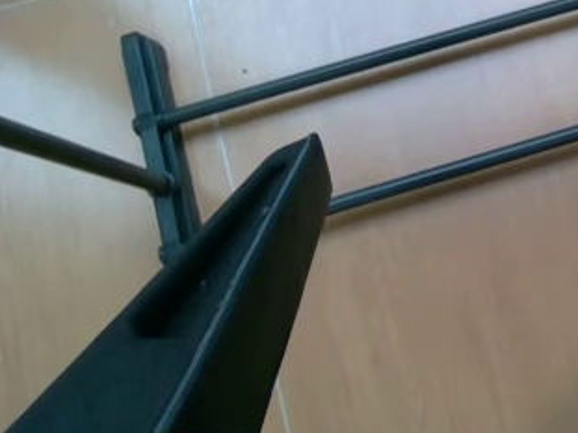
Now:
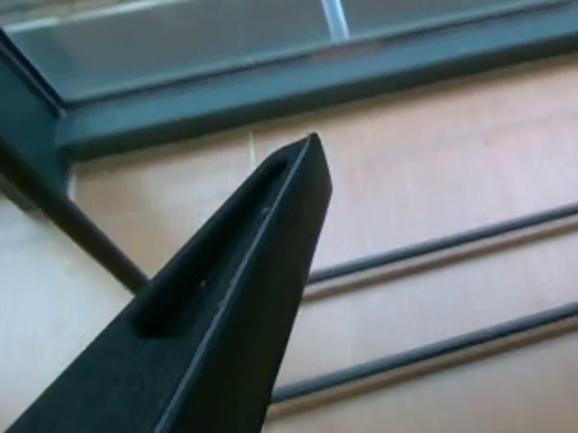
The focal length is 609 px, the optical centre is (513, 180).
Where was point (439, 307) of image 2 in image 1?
[426, 123]
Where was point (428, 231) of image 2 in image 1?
[409, 24]
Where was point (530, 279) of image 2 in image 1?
[537, 86]
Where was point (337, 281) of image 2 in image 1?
[301, 91]
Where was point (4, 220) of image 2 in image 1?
out of view
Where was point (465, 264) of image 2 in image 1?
[456, 68]
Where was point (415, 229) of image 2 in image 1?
[392, 21]
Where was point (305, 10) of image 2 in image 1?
out of view
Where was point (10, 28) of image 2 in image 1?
out of view
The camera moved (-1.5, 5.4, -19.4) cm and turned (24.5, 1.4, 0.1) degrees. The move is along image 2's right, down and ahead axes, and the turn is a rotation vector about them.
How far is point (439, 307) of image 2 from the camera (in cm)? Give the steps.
Same point in image 1: (426, 123)
Lens distortion: small
Without the rotation = (426, 123) rotated by (-24.5, -1.4, -0.1) degrees = (406, 392)
Disparity in y = 392 − 307 = 85 px
Pixels from centre = 392 − 180 = 212 px
Depth = (focal length × move down − pixels from centre × move ahead) ÷ disparity = (609 × 5.4 − 212 × (-19.4)) ÷ 85 = (3288.6 − (-4112.8)) ÷ 85 = 7401.4 ÷ 85 = 87.1 cm
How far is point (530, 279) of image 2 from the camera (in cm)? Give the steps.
Same point in image 1: (537, 86)
Lens distortion: small
Without the rotation = (537, 86) rotated by (-24.5, -1.4, -0.1) degrees = (522, 351)
Disparity in y = 351 − 279 = 72 px
Pixels from centre = 351 − 180 = 171 px
Depth = (focal length × move down − pixels from centre × move ahead) ÷ disparity = (609 × 5.4 − 171 × (-19.4)) ÷ 72 = (3288.6 − (-3317.4)) ÷ 72 = 6606 ÷ 72 = 91.8 cm
